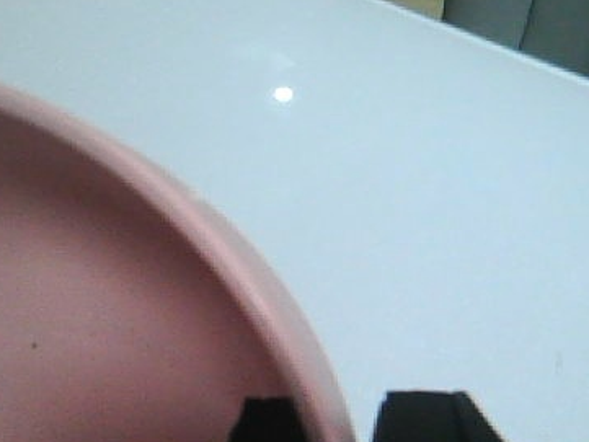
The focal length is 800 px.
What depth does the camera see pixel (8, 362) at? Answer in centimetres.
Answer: 15.5 cm
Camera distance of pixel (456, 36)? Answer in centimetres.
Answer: 71.0 cm
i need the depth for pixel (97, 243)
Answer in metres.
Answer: 0.141 m
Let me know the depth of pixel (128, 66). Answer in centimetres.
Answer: 64.6 cm
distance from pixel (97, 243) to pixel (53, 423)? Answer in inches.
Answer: 1.6 in
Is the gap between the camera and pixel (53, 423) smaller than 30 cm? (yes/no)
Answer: yes
